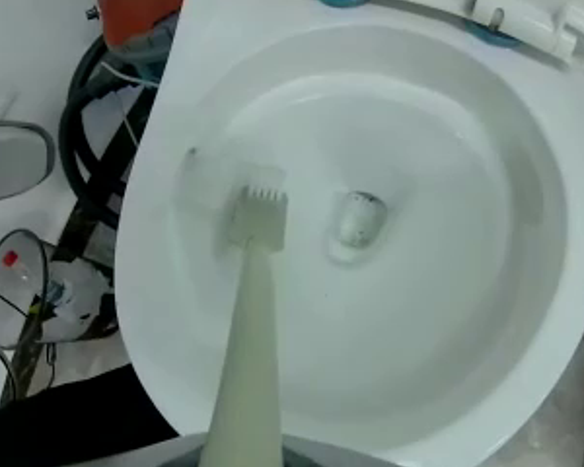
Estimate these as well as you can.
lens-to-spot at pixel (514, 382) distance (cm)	15
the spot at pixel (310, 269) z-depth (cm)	37
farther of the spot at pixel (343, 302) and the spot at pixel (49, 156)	spot at pixel (343, 302)
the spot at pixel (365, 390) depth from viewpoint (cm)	23
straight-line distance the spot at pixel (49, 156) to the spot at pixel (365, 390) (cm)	27
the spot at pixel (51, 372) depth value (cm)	59
